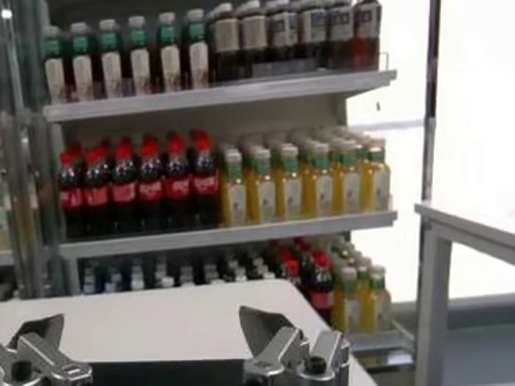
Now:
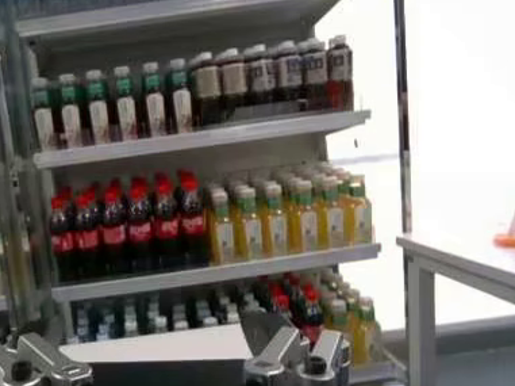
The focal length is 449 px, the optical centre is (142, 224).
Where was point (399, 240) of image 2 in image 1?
[417, 207]
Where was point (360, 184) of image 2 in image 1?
[380, 149]
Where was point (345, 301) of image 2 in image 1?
[356, 269]
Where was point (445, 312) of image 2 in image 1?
[459, 286]
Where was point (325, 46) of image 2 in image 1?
[352, 0]
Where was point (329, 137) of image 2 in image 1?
[349, 100]
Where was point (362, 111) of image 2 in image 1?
[387, 72]
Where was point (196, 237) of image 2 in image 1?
[207, 198]
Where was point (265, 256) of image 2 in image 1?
[277, 220]
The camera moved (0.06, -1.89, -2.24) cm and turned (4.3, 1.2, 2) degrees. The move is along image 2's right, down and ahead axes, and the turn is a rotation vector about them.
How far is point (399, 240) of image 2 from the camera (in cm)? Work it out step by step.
Match in image 1: (417, 207)
Lens distortion: small
With the camera's turn undone = (417, 207) rotated by (-4.3, -1.2, -2) degrees = (404, 231)
Shift in y = 231 - 240 = -9 px, too small to triangulate
Estimated depth ≈ 102.0 cm
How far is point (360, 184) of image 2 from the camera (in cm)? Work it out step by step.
Match in image 1: (380, 149)
Lens distortion: small
With the camera's turn undone = (380, 149) rotated by (-4.3, -1.2, -2) degrees = (364, 176)
Shift in y = 176 - 184 = -8 px, too small to triangulate
Estimated depth ≈ 118.3 cm
